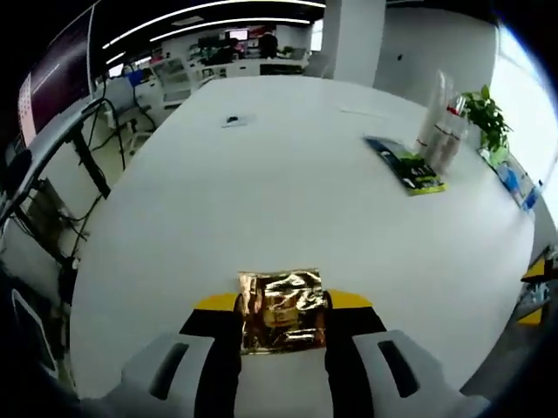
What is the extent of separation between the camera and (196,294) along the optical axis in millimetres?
122

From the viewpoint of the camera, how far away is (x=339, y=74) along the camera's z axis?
2033mm

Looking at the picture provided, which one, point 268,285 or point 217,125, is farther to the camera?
point 217,125

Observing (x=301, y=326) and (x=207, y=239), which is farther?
(x=207, y=239)

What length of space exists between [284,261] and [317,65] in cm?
213.1

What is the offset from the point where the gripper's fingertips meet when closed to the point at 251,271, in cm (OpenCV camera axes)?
(-2.2, -0.1, 1.5)

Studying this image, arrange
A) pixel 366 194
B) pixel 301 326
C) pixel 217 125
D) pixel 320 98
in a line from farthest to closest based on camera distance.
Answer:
pixel 320 98 > pixel 217 125 > pixel 366 194 > pixel 301 326

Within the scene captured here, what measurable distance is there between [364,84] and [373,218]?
2.966 meters

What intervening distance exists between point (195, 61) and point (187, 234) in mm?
3549

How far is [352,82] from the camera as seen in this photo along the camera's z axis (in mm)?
2117

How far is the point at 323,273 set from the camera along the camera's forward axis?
0.462 feet

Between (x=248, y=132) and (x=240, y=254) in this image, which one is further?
(x=248, y=132)

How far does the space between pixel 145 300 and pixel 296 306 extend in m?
0.126

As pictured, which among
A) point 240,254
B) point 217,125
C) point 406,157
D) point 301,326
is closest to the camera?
point 301,326

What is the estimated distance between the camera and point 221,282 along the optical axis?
13.1 cm

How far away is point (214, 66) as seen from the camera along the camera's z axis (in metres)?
1.613

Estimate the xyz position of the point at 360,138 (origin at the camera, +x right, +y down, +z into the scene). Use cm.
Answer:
(14.5, -13.2, 30.5)

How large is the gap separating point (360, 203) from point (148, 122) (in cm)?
241.1

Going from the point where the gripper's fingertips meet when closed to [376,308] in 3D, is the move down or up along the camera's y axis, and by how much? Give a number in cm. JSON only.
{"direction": "down", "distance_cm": 3.0}

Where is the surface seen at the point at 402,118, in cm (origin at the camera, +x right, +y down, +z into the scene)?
(39.5, -29.8, 46.2)

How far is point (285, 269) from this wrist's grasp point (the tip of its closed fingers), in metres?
0.019

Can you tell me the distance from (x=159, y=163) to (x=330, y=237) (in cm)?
25.8

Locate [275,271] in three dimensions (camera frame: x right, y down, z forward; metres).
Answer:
(-0.006, 0.049, 0.141)

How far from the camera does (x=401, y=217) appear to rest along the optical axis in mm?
184

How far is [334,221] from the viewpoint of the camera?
0.577 feet

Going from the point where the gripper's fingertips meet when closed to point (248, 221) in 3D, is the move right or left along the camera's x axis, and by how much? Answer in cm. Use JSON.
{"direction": "left", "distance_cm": 2.9}

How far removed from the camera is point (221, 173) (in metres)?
0.216
